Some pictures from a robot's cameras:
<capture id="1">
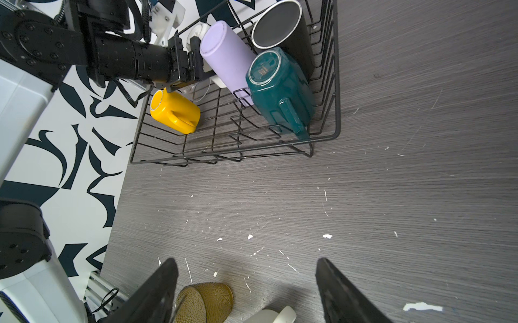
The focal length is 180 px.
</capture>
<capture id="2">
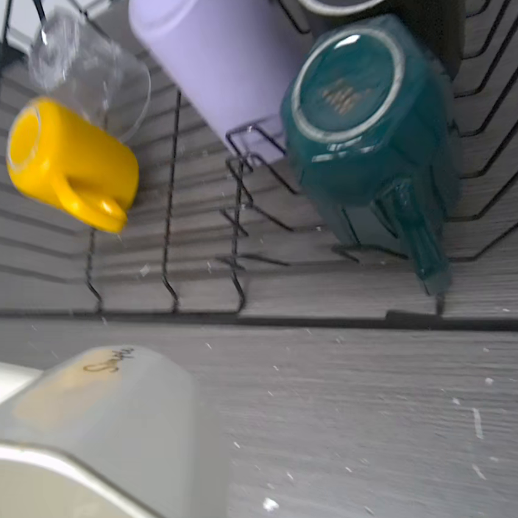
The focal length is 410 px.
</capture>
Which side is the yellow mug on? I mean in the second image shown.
left
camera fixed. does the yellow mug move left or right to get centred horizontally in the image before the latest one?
right
